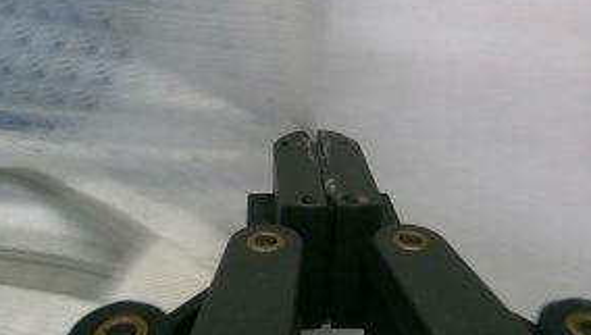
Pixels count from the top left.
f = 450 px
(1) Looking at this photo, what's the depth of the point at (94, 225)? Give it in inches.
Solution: 4.4 inches
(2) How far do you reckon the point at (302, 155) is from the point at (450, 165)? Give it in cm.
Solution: 4.6 centimeters
